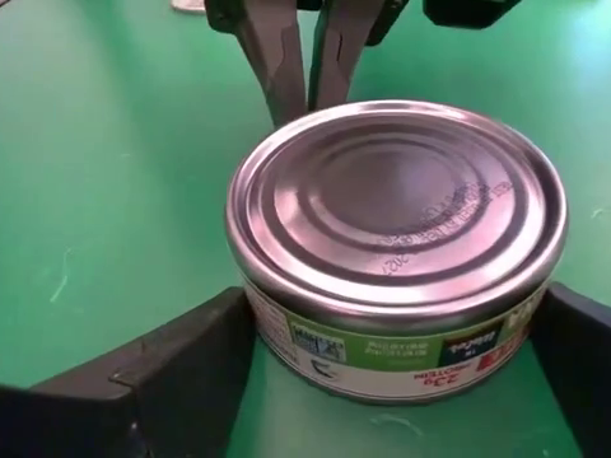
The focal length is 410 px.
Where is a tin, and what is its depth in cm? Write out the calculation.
Pixel: (396, 248)
Edges: (233, 251), (560, 251)
Apparent size = 560 - 233 = 327 px
True size ≈ 6.5 cm
Distance from the camera = focal length × true size / apparent size = 410 × 6.5 / 327 = 8.1 cm
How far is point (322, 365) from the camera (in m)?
0.088
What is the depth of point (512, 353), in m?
0.099
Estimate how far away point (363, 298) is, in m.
0.073
